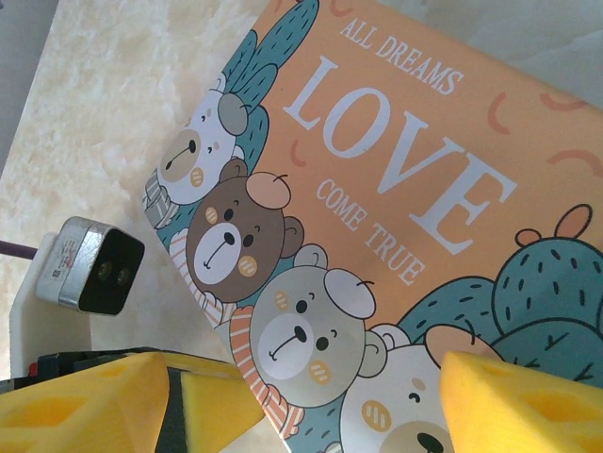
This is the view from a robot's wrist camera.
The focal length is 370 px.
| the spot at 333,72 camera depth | 13 centimetres. |
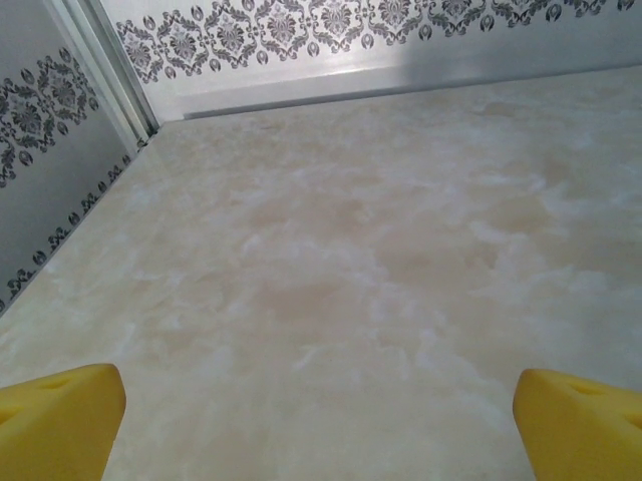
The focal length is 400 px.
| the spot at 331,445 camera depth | 17 centimetres. |
